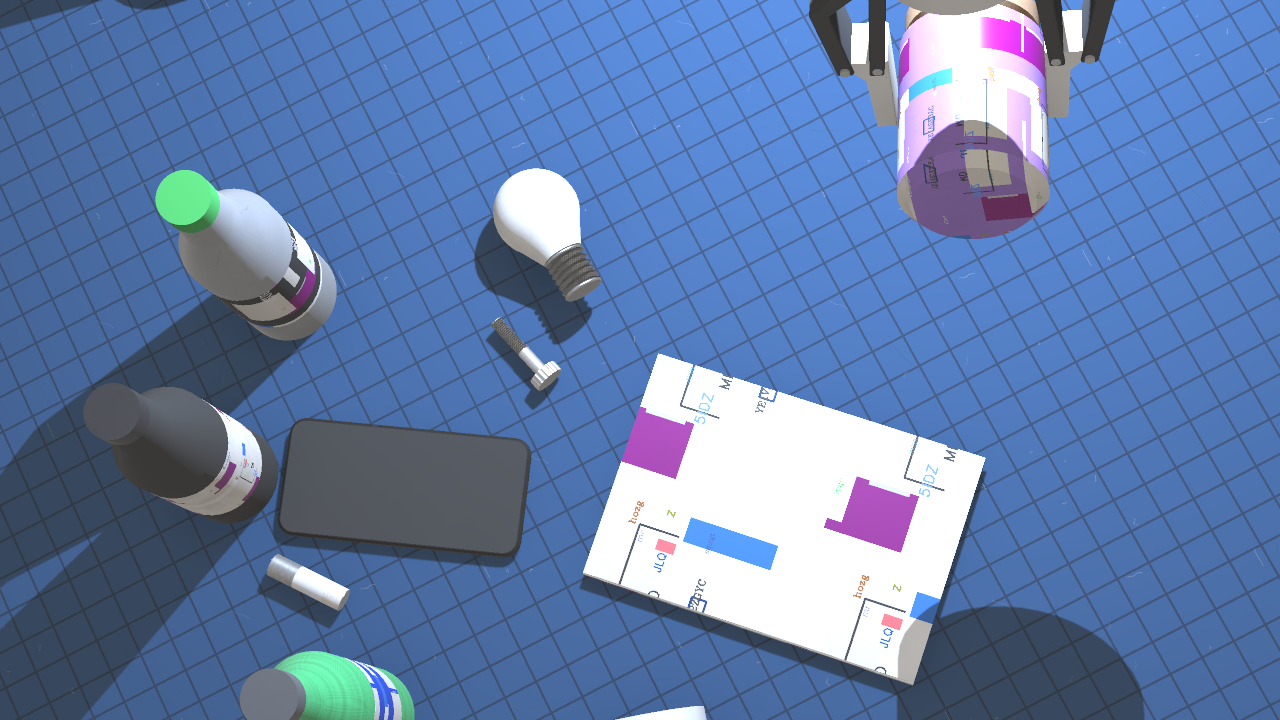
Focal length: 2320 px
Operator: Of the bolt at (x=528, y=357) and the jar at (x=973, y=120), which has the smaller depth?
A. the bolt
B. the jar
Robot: B. the jar
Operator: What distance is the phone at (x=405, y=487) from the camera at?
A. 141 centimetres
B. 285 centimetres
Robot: A. 141 centimetres
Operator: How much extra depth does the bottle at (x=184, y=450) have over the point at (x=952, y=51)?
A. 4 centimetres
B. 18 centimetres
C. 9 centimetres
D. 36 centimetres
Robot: B. 18 centimetres
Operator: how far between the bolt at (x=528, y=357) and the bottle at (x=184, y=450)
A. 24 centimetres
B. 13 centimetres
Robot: A. 24 centimetres
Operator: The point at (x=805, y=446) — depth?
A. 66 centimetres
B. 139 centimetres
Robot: B. 139 centimetres
